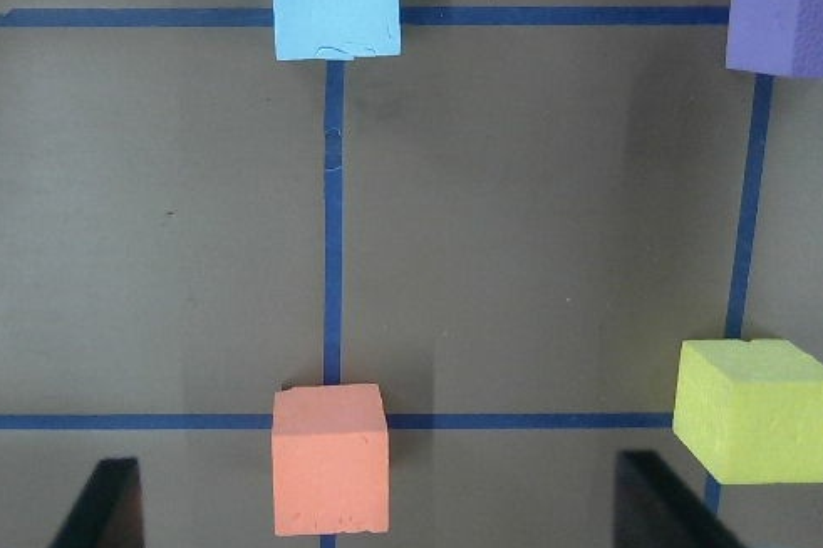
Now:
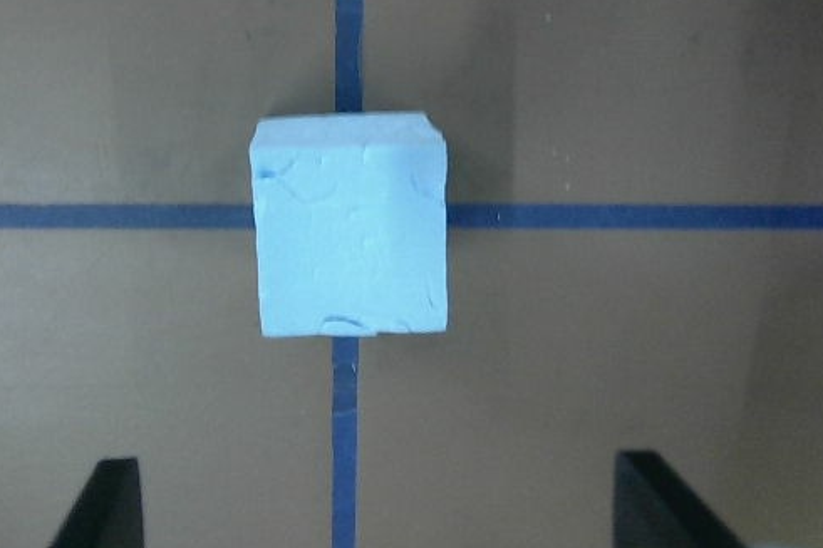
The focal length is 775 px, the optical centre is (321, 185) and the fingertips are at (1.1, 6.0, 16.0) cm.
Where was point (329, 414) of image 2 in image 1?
[322, 170]
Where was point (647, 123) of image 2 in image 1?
out of view
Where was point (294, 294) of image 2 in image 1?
[298, 29]
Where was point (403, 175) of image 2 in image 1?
out of view
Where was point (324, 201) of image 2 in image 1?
out of view
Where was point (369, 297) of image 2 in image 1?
[348, 31]
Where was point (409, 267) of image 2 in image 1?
[374, 10]
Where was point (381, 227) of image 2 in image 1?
out of view
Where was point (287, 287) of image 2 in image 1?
[293, 24]
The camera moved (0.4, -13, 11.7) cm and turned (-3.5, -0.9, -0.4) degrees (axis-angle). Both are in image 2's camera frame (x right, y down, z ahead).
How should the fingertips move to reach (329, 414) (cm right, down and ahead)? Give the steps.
In image 1: (322, 170)
Lens distortion: small
Corrected for the turn = (322, 170) rotated by (3.5, 0.9, 0.4) degrees = (334, 123)
Disparity in y = 123 - 414 = -291 px
Pixels from centre = 123 - 185 = -62 px
Depth = (focal length * move down - pixels from centre * move ahead) / disparity = (775 * (-13) - (-62) * 11.7) / (-291) = (-10075 - (-725.4)) / (-291) = -9349.6 / (-291) = 32.1 cm
Right of the camera = (x - centre x) * depth / focal length = (329 - 321) * 32.1 / 775 = 0.3 cm
Down from the camera = (y - centre y) * depth / focal length = (414 - 185) * 32.1 / 775 = 9.5 cm
From the fingertips = (right, down, depth) - fingertips = (0.3, 9.5, 32.1) - (1.1, 6.0, 16.0) = (-0.8, 3.5, 16.1) cm
Between the fingers? no
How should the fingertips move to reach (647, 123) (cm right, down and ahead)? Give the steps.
In image 1: out of view, so can't triangulate
Depth ≈ 29.0 cm
Right of the camera = (x - centre x) * depth / focal length = (647 - 321) * 29.0 / 775 = 12.2 cm
Down from the camera = (y - centre y) * depth / focal length = (123 - 185) * 29.0 / 775 = -2.3 cm
From the fingertips = (right, down, depth) - fingertips = (12.2, -2.3, 29.0) - (1.1, 6.0, 16.0) = (11.1, -8.3, 13.0) cm
Between the fingers? no
